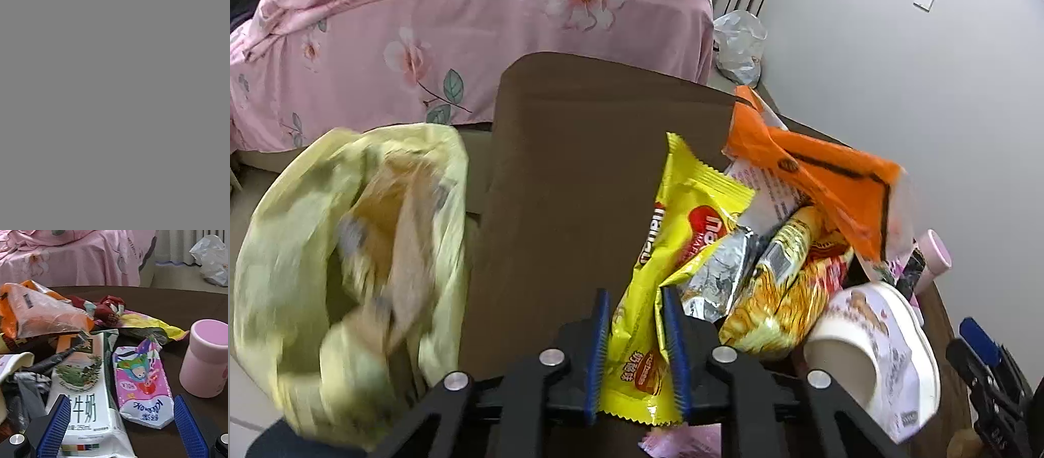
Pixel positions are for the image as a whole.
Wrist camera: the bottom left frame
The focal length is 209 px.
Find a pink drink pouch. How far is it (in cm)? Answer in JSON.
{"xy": [143, 386], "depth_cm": 21.1}
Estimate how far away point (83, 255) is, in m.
0.483
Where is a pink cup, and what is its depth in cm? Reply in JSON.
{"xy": [209, 359], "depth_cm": 17.3}
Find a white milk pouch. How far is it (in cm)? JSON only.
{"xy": [88, 403], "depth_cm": 16.5}
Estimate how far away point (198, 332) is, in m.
0.181
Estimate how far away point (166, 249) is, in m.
2.007
